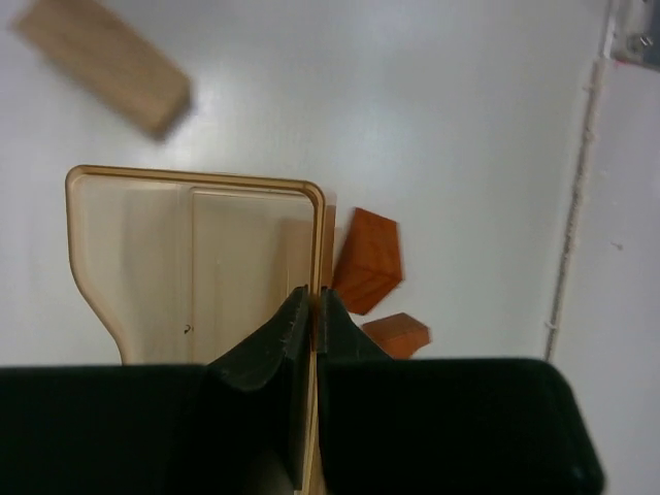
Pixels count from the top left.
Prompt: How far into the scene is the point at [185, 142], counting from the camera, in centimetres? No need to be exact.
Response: ~20 cm

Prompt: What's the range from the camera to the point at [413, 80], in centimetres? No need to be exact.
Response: ~23 cm

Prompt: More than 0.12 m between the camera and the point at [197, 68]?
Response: yes

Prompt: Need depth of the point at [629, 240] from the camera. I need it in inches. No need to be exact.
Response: ~11 in

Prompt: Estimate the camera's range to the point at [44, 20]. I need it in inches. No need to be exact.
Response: ~6 in

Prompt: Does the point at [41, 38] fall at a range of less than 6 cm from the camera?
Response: no

